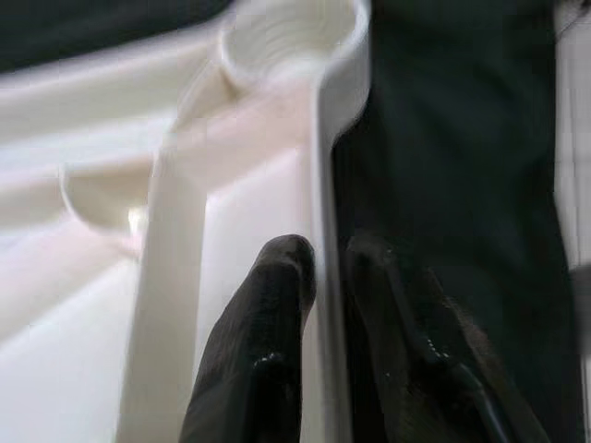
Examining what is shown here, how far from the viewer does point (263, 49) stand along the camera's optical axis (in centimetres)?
16.1

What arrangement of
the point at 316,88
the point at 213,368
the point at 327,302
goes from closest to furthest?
the point at 213,368
the point at 327,302
the point at 316,88

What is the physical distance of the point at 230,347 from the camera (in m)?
0.061

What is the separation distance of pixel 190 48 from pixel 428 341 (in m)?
0.161

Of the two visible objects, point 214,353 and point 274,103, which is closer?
point 214,353

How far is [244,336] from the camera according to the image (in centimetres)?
6.2

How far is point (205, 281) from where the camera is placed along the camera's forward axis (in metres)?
0.144

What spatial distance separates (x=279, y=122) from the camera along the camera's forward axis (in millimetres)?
145

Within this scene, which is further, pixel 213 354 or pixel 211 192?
pixel 211 192

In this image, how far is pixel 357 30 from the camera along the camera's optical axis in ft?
0.467

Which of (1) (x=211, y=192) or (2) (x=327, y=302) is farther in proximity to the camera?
(1) (x=211, y=192)

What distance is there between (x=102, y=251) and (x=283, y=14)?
126mm

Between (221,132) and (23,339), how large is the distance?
12.2cm

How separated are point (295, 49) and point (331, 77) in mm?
37

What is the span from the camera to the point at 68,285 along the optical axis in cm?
16.1

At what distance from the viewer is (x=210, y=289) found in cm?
14.0

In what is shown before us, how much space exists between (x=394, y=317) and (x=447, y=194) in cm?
9.1

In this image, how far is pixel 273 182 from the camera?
0.500 ft

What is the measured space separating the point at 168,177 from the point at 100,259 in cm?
4.8

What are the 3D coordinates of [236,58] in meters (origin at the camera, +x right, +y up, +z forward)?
(-0.026, 0.068, 0.157)

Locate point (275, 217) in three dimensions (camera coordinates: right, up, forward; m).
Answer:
(-0.009, 0.001, 0.145)

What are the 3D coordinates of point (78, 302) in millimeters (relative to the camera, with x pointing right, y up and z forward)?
(-93, -35, 159)

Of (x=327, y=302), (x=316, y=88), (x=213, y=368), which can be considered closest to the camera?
(x=213, y=368)
